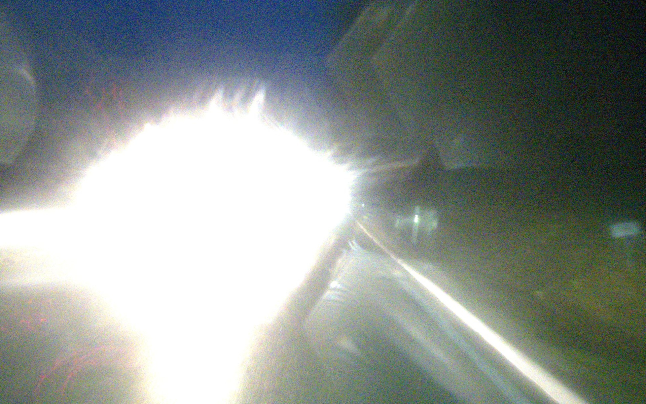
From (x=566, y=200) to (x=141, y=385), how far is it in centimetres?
1303

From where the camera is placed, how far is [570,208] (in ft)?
62.7

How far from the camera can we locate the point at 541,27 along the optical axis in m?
32.9

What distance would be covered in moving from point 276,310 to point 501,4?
20784 mm

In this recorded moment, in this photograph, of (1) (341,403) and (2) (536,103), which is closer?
(1) (341,403)

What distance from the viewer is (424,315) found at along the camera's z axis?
13319mm

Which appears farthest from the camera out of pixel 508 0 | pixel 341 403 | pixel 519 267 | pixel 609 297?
pixel 508 0

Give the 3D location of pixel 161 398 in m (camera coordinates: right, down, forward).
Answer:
(-1.11, 1.39, 8.04)

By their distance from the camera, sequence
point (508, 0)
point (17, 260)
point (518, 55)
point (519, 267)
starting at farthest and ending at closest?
point (518, 55) → point (508, 0) → point (17, 260) → point (519, 267)

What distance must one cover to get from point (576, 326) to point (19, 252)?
15.7 meters

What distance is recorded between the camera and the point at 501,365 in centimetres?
953

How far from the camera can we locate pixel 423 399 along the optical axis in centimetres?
816

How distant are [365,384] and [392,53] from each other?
149ft

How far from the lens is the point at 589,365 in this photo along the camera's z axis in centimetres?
883

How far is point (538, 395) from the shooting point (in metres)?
8.06

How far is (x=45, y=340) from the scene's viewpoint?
10870 millimetres

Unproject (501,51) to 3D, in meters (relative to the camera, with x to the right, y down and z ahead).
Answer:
(5.40, -4.35, 34.38)

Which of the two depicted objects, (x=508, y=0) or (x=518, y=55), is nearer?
(x=508, y=0)

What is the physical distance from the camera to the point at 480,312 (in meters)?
12.6

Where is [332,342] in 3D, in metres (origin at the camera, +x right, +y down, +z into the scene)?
(0.11, 1.37, 11.05)

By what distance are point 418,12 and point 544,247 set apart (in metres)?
22.3

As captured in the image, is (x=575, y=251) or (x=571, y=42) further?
(x=571, y=42)

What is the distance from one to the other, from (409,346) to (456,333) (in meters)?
1.15
